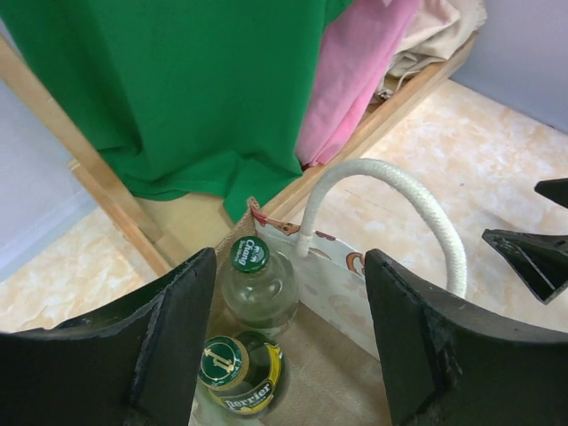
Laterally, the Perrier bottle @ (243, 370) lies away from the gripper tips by 1in to the left.
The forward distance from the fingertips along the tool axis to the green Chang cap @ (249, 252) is 2in.
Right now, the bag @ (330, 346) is 10in from the gripper tips.
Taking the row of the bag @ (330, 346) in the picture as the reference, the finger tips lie above it.
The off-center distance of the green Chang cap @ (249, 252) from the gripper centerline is 1in to the left.
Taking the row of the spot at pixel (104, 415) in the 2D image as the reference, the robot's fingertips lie above it.
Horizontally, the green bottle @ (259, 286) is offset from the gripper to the left.
